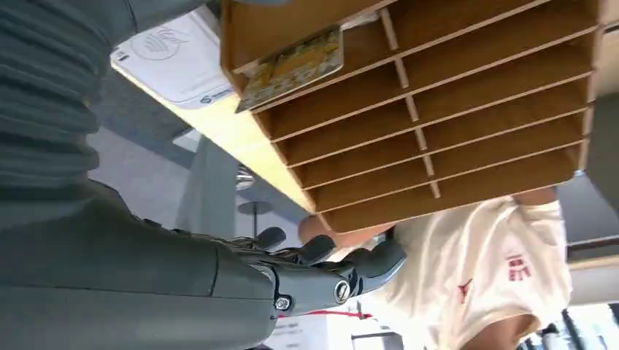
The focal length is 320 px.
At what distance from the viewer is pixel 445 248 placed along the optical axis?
75.3 cm

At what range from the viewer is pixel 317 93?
226mm

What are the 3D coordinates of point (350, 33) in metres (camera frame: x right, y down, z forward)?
(0.026, -0.092, 0.201)

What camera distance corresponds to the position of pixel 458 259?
75.0 cm

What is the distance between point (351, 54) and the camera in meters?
0.194

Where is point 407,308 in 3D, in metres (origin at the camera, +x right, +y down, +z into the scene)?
(0.230, 0.308, 0.740)

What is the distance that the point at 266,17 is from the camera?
19.5cm

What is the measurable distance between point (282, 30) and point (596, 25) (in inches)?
6.63

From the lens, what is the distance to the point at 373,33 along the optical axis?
0.193 metres

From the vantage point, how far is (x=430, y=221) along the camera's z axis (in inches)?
30.96

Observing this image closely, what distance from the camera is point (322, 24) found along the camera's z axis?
17.3 cm

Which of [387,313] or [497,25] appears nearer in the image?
[497,25]

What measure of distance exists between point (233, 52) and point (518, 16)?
172mm

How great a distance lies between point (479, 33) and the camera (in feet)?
0.623

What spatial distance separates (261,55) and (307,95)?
0.172ft

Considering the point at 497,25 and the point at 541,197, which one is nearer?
the point at 497,25

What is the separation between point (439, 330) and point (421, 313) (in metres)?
0.060

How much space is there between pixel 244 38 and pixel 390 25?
0.089 meters

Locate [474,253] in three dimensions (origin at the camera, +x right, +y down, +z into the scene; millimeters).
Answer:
(397, 184, 759)

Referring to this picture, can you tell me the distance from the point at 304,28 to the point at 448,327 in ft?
2.558
